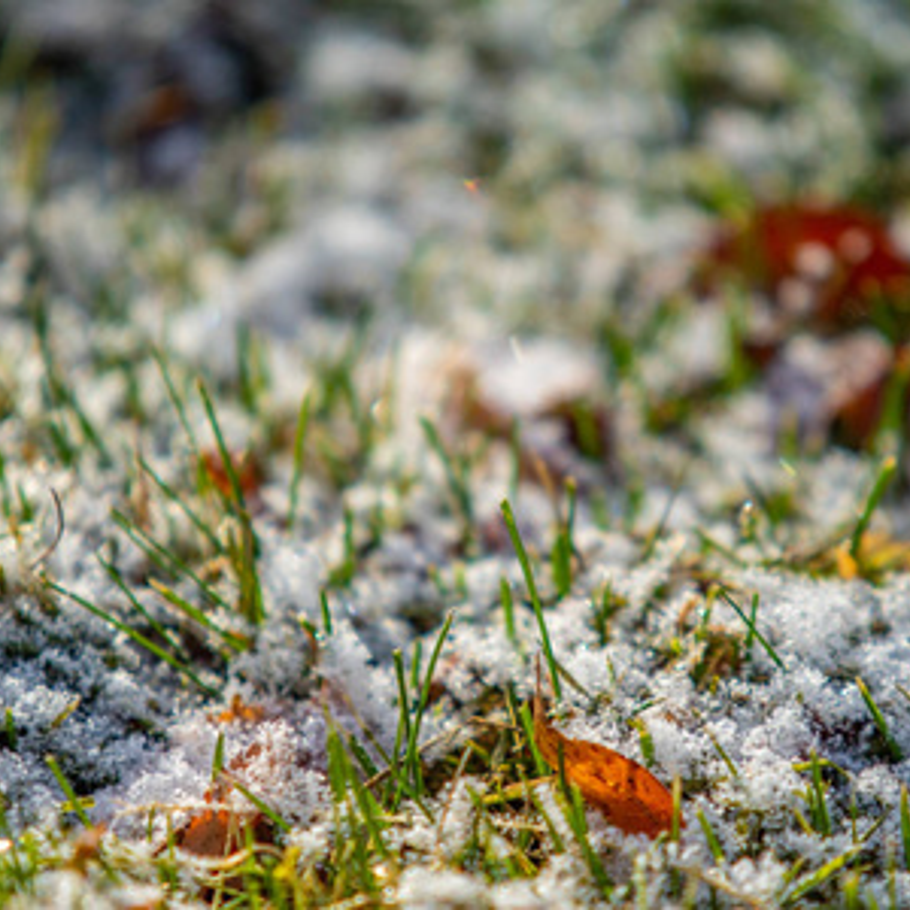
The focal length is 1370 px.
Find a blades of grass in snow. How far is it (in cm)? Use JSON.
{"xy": [244, 523], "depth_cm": 26.3}
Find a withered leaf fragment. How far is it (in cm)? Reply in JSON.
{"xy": [605, 778], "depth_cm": 23.0}
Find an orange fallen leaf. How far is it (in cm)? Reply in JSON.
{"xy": [817, 256], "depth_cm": 38.5}
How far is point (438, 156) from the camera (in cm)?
44.7
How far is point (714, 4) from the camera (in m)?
0.490
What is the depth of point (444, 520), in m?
0.308
